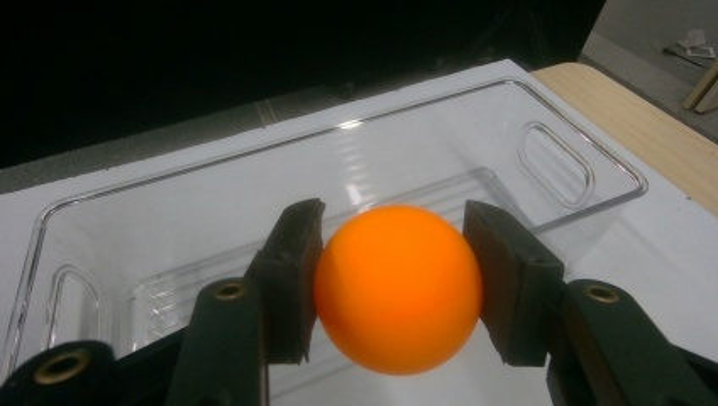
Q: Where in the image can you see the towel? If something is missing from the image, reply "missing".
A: missing
Q: Is the spot at (649, 175) nearer to the camera than the spot at (115, 156), or the other way round?
A: spot at (649, 175)
Q: Tell me the distance between the camera and the tray located at (127, 246). In centimeters, please. Just the number. If something is missing from the image, reply "missing".
A: 19.7
